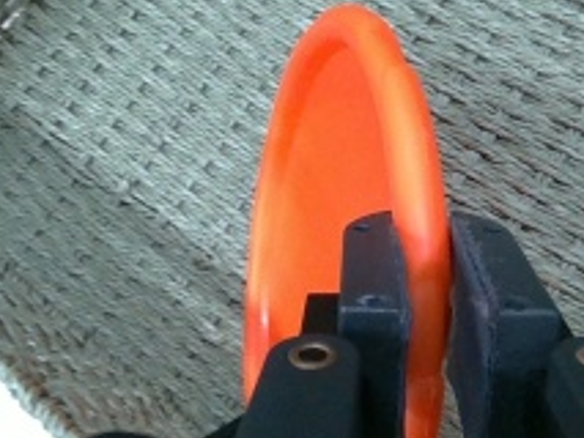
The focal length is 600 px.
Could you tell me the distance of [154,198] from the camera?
0.267 meters

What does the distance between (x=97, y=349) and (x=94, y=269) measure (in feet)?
0.122

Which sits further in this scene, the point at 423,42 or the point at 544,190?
the point at 423,42

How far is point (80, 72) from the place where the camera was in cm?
30.0

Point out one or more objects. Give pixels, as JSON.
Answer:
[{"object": "orange plate", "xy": [330, 203]}]

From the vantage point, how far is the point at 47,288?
0.892 feet

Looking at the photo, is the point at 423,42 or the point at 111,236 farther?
the point at 111,236

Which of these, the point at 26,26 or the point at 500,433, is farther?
the point at 26,26

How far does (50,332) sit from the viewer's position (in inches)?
9.26

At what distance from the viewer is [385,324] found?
7.3 centimetres

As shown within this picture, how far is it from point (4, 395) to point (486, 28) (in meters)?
0.214

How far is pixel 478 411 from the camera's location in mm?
74

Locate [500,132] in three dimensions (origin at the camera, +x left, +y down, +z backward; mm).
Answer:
(-81, -33, -222)

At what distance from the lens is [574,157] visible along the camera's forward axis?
21.0 cm

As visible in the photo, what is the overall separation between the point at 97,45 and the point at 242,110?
0.090 meters

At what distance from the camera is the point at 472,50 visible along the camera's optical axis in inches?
9.25

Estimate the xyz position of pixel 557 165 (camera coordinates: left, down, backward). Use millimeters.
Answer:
(-99, -20, -212)
